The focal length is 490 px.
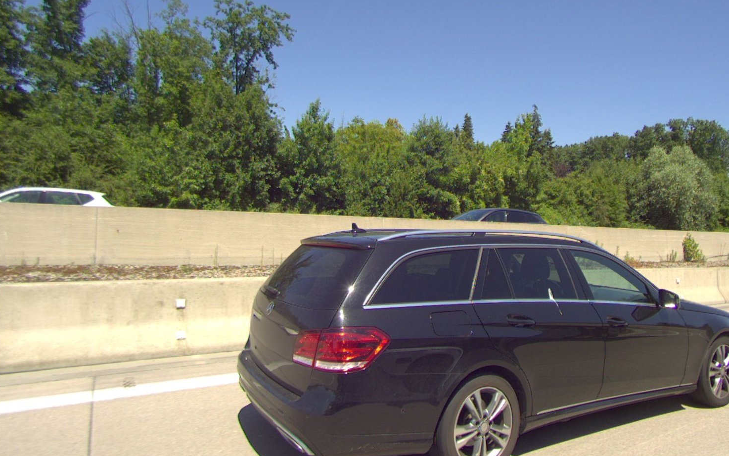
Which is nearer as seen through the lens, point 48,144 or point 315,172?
point 48,144

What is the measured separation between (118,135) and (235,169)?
7.83m

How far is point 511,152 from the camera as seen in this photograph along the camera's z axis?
51184 mm

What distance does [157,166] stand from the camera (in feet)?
88.1

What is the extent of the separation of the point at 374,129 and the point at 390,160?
22.1 meters

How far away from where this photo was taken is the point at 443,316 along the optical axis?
2878 millimetres

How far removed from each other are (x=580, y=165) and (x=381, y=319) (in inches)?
2355

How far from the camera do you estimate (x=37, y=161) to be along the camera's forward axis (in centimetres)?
2581

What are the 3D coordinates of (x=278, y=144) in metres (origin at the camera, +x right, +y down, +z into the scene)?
(-5.60, -5.23, 32.16)

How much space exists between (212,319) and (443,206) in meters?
36.0

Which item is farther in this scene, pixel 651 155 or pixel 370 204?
pixel 651 155

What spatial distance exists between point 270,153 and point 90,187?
1048 centimetres

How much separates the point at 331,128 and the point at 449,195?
9.85 metres

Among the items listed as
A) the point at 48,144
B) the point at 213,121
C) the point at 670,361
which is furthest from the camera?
the point at 213,121

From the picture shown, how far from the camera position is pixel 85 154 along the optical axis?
2818 centimetres

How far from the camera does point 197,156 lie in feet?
97.1

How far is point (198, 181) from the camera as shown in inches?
1136

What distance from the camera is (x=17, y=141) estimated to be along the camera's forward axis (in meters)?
26.3

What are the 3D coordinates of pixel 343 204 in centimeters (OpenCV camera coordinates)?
(-137, -152, 3278)

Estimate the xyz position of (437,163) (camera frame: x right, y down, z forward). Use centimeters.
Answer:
(550, -462, 3593)

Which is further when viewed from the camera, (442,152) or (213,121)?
(442,152)

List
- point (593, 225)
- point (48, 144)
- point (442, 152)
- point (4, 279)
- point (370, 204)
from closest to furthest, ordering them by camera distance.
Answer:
point (4, 279)
point (593, 225)
point (48, 144)
point (370, 204)
point (442, 152)

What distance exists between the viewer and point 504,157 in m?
51.0
